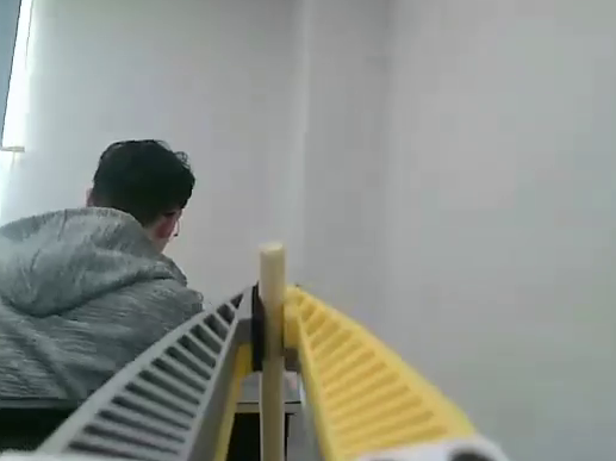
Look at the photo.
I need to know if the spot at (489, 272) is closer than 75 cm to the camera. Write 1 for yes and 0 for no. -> 0
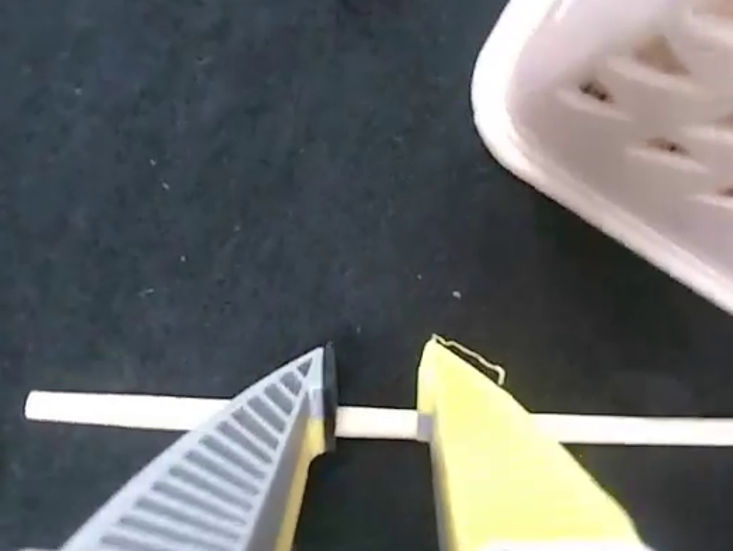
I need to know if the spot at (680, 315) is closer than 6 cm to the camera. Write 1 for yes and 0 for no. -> 0
